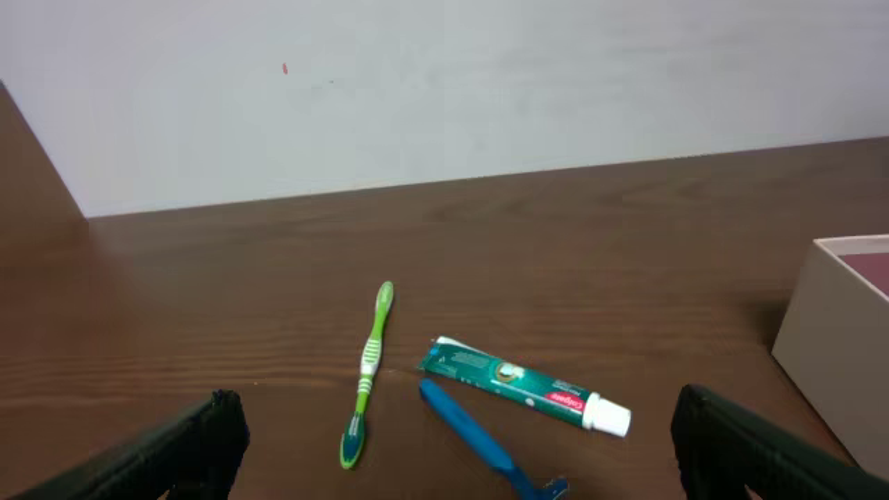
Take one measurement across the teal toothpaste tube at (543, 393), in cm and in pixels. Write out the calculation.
Physical size: about 14.0 cm
Edge pixels: (429, 351), (628, 424)
Size in pixels = sqrt((628 - 429)^2 + (424 - 351)^2) = 212 px
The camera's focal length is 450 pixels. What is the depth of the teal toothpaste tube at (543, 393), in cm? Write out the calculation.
Depth = focal length * physical size / size in pixels = 450 * 14.0 / 212 = 29.7 cm
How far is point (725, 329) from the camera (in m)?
0.327
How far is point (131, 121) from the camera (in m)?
0.564
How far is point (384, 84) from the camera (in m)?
0.541
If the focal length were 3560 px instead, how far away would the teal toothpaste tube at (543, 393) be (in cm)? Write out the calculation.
Depth = focal length * physical size / size in pixels = 3560 * 14.0 / 212 = 235.1 cm
